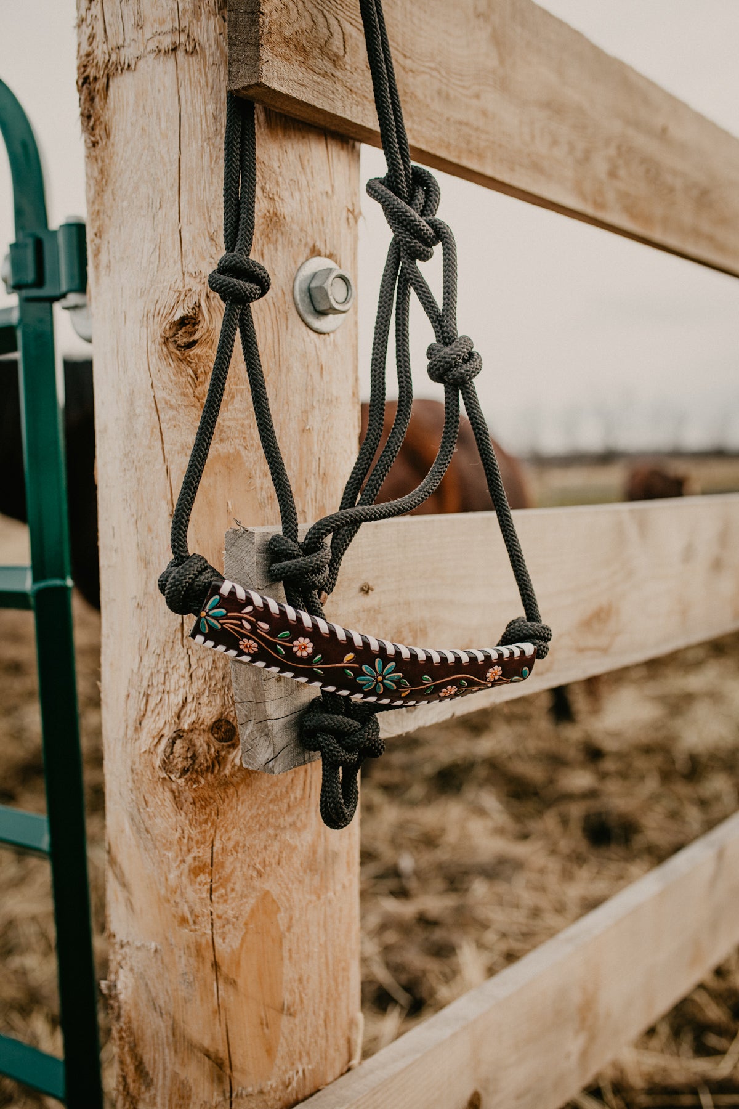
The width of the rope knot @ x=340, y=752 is fifty-one millimetres.
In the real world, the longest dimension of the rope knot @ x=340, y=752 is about eighty-six millimetres.
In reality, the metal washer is fifty-six millimetres wide.
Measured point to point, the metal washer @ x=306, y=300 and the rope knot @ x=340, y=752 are three hundred twenty-four millimetres apart.
